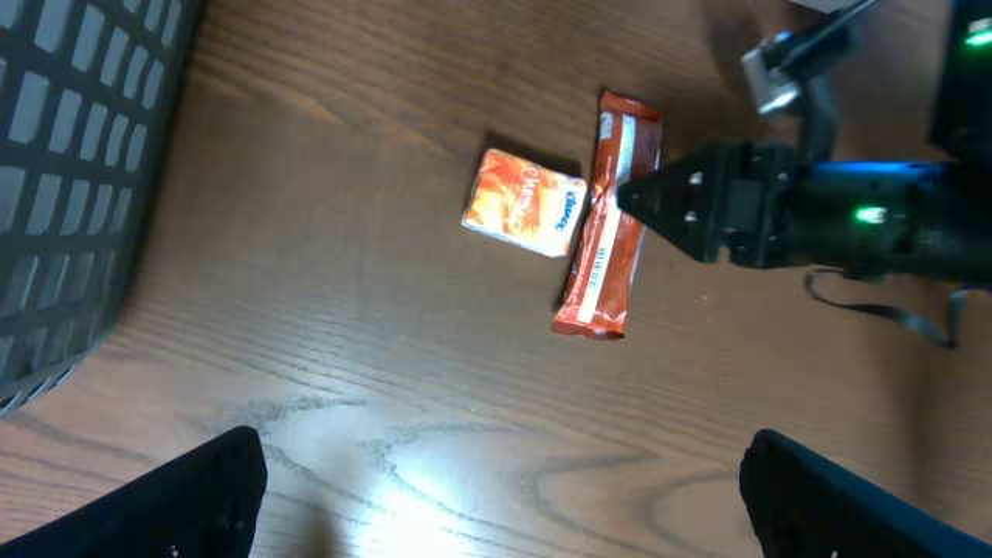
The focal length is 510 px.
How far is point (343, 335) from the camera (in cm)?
35.2
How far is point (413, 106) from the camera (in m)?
0.35
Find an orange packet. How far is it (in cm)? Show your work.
Position in the image: (591, 316)
Edges: (586, 337), (637, 101)
Size in pixels = sqrt((637 - 586)**2 + (337 - 101)**2) = 241 px
Actual size ~ 17.3 cm
Depth = focal length * actual size / size in pixels = 510 * 17.3 / 241 = 36.6 cm
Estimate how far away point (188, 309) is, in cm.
33.7
